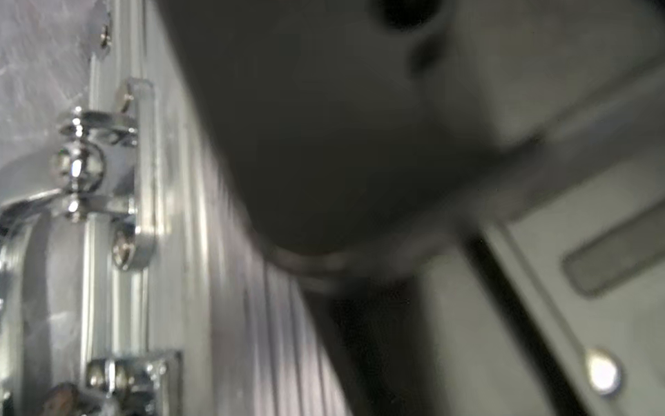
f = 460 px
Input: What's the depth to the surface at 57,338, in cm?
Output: 10.4
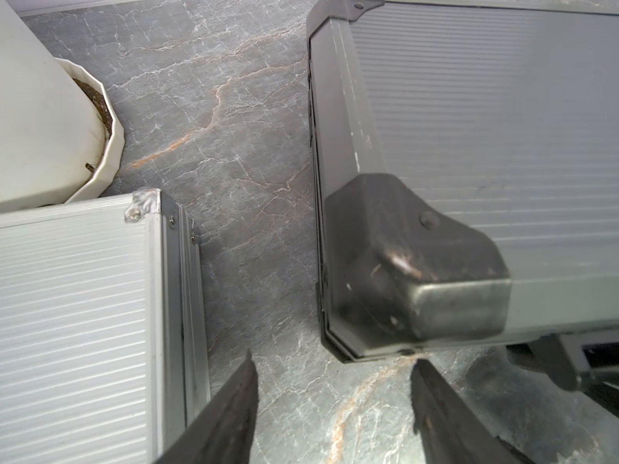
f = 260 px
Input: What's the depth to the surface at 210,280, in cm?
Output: 21.1
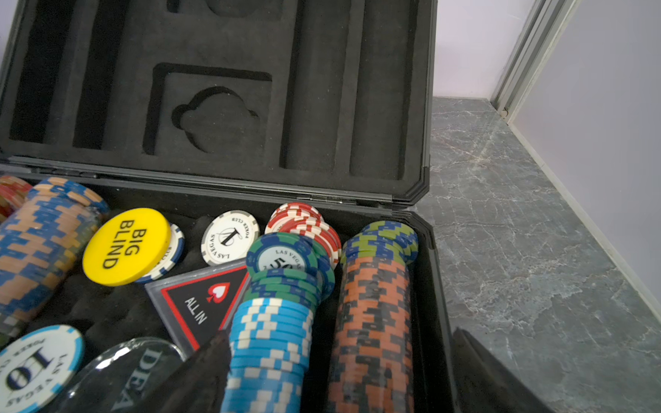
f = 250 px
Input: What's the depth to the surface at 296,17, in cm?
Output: 19.2
